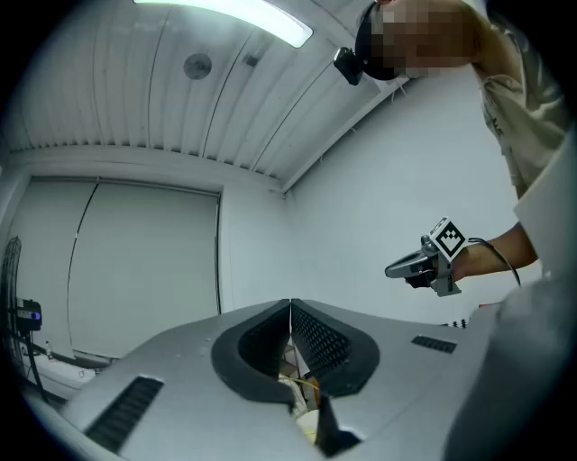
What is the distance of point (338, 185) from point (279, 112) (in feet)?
3.310

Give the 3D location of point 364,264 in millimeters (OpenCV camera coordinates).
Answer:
(710, 319, 1158)

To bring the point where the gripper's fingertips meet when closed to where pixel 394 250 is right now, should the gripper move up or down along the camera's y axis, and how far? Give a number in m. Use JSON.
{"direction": "down", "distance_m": 0.117}

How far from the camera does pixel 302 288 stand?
164.8cm

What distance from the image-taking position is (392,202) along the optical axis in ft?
3.273

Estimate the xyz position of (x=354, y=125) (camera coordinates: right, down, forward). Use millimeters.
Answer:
(783, -1250, 1285)

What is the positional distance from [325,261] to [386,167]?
1.168 m

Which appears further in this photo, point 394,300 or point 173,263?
point 173,263

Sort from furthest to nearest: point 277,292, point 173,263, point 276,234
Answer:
point 276,234
point 277,292
point 173,263

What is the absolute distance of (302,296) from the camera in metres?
1.604

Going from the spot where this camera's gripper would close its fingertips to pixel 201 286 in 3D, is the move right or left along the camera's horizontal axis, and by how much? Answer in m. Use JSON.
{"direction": "left", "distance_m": 0.885}

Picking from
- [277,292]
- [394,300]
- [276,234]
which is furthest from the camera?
[276,234]

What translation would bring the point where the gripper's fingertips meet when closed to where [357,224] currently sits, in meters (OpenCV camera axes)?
(0.667, -0.110, 1.144)

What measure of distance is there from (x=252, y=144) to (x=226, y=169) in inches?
18.59

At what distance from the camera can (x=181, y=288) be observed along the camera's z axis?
3.453ft

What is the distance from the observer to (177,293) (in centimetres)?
100.9

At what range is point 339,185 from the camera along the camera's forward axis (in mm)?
1439

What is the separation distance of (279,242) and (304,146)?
4.270 ft

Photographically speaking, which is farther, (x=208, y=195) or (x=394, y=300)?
(x=208, y=195)

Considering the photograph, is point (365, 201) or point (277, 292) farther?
point (277, 292)

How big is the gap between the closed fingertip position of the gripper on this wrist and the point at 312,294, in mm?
1672

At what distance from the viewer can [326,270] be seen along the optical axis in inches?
58.16

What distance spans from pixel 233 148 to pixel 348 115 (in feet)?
4.473

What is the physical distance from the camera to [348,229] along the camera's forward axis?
1.325m

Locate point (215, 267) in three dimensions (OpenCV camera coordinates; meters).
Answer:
(-0.790, 0.403, 1.324)

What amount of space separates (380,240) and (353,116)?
50.26 inches

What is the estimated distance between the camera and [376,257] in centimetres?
108.1
